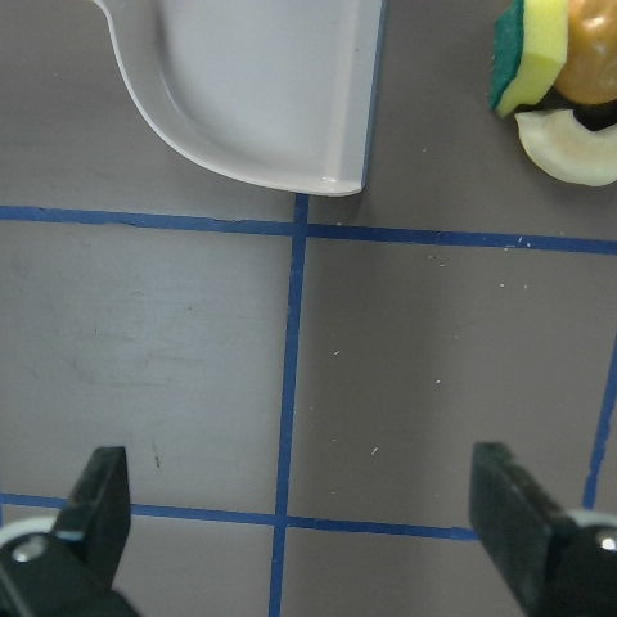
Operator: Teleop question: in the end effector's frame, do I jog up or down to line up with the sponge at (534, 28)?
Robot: up
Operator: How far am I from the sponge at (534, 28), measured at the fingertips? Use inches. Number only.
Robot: 12.6
